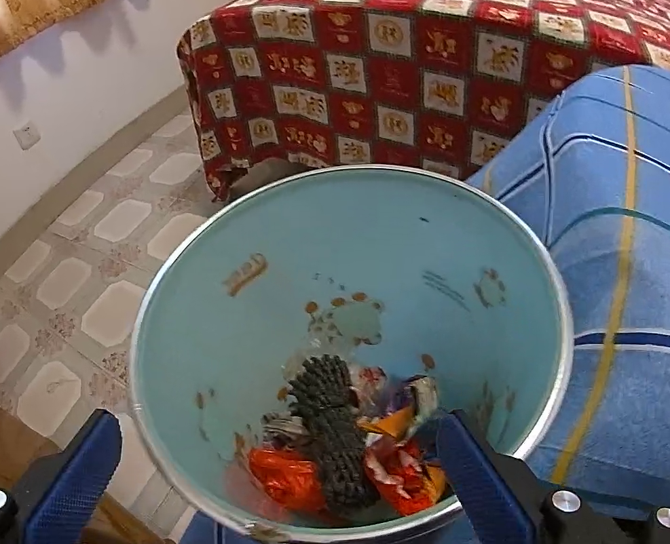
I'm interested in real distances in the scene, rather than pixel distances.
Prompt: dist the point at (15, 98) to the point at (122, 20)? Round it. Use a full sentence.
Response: The distance from the point at (15, 98) to the point at (122, 20) is 58 cm.

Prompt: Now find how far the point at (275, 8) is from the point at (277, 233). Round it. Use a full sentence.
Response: A straight line from the point at (277, 233) to the point at (275, 8) would be 67 cm long.

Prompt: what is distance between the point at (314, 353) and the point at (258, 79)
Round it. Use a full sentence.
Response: The segment joining the point at (314, 353) and the point at (258, 79) has a length of 74 cm.

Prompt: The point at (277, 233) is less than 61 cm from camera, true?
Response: Yes

